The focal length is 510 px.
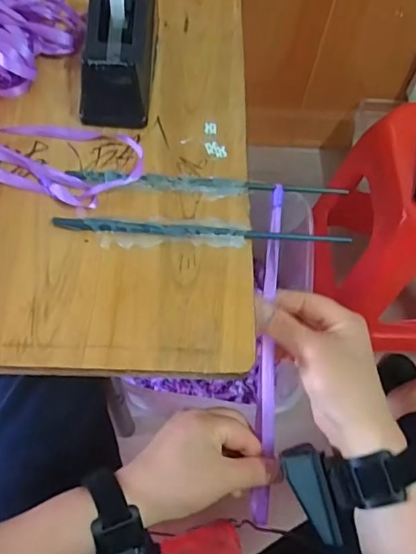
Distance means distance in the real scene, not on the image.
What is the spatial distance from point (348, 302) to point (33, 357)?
684 millimetres

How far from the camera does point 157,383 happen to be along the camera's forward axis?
1.013 metres

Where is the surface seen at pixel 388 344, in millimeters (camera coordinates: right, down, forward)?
(359, 134, 1028)

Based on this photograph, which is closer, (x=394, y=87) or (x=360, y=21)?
(x=360, y=21)

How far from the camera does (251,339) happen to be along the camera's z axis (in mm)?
376

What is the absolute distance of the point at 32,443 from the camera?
0.499 metres

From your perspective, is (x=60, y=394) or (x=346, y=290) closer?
(x=60, y=394)

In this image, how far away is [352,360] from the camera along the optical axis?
0.376m

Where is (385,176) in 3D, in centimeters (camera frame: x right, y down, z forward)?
(28.3, -16.0, 82.6)

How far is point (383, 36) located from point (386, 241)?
564 mm

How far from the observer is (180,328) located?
0.373 meters

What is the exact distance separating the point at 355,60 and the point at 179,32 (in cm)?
77.6

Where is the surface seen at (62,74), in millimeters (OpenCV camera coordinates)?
(-139, -193, 485)

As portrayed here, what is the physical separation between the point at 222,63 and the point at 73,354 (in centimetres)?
32.5

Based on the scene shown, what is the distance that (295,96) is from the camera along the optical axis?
1.236 meters

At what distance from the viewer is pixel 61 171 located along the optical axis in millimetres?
424

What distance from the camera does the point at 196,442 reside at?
393mm

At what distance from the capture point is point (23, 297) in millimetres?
373

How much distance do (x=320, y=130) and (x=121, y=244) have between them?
1.099 m

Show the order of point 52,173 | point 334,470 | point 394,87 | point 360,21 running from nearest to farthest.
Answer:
point 334,470, point 52,173, point 360,21, point 394,87

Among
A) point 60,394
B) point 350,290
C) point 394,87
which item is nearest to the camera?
point 60,394

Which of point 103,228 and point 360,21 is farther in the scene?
point 360,21

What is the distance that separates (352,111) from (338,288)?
0.593 meters
